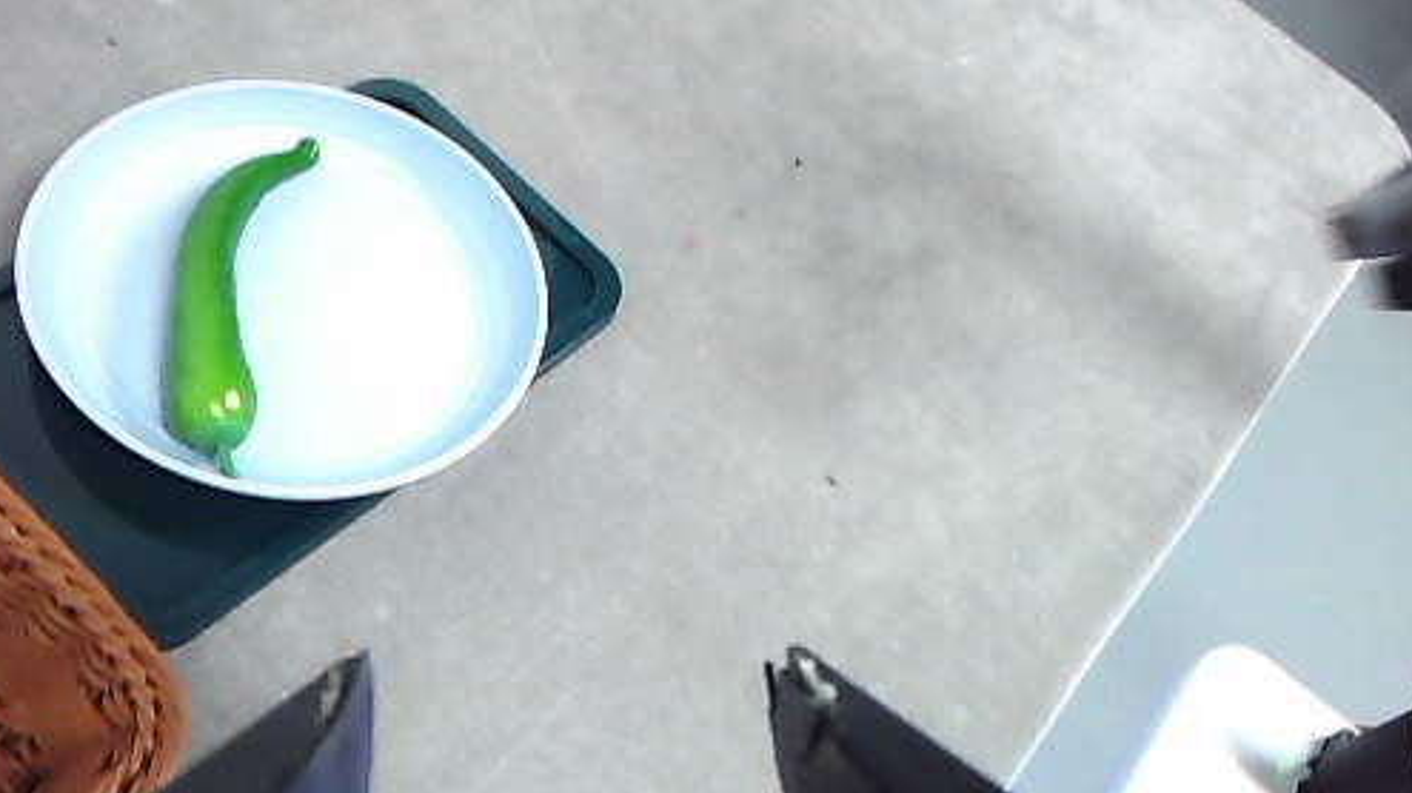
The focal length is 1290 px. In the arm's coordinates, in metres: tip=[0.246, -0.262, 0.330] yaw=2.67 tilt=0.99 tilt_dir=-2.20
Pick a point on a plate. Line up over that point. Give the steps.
Plate: at (415, 292)
Going straight down, the gripper lands: below the image
Error right in the image ≈ -0.001 m
Error up in the image ≈ 0.310 m
Image right, in the arm's axes = (cos(yaw), sin(yaw)) = (cos(2.67), sin(2.67)) = (-0.891, 0.454)
Image up, in the arm's axes = (-sin(yaw), cos(yaw)) = (-0.454, -0.891)
Move = error right × image right + error up × image up = -0.001 × (-0.891, 0.454) + 0.310 × (-0.454, -0.891) = (-0.140, -0.277) m
New position = tip + move = (0.246, -0.262) + (-0.140, -0.277) = (0.106, -0.539) m
Length of the move = √((-0.140)² + (-0.277)²) = 0.310 m
Lined up already (within 0.02 m)? 0.310 ≥ 0.02, so no
